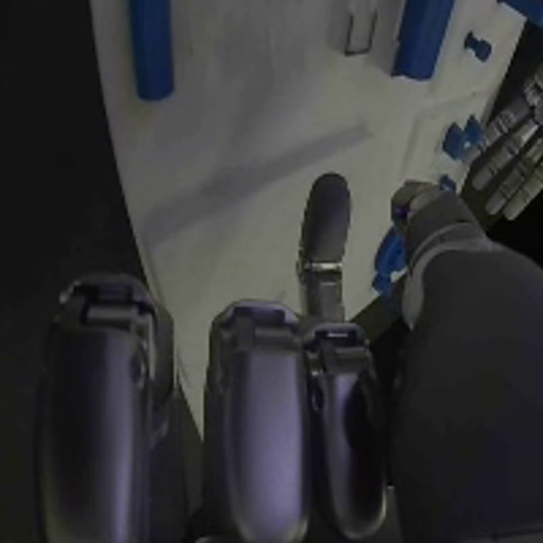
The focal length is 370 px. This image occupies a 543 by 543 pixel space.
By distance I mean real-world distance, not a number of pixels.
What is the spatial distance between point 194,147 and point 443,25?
0.14 m

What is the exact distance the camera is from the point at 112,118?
0.14 meters

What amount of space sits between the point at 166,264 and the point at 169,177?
1.48 inches

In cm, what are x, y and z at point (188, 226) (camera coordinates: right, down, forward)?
(-4.1, -1.7, 18.2)

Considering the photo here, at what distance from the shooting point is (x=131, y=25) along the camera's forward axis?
114 mm

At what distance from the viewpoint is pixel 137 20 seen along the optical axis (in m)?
0.11

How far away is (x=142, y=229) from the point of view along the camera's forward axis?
0.18 meters

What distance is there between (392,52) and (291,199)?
0.09m

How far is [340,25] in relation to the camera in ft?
0.58

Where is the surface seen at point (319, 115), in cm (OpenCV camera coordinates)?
(2.5, -7.3, 20.7)

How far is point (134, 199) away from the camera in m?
0.16

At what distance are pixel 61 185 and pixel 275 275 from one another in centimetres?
14.5

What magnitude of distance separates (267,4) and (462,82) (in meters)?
0.22

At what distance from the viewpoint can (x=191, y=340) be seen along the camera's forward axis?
23.2cm

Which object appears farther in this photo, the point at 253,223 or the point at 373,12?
the point at 253,223

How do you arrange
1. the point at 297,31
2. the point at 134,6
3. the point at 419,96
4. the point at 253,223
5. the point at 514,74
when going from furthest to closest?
the point at 514,74 > the point at 419,96 > the point at 253,223 > the point at 297,31 > the point at 134,6

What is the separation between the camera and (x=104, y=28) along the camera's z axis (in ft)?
0.38

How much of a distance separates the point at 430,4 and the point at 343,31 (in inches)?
1.93

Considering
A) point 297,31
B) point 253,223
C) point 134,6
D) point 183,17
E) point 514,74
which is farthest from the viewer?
point 514,74

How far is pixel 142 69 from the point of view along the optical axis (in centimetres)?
12.2

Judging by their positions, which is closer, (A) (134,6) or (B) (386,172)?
(A) (134,6)

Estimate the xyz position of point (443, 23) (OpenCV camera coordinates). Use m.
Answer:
(0.090, -0.115, 0.172)
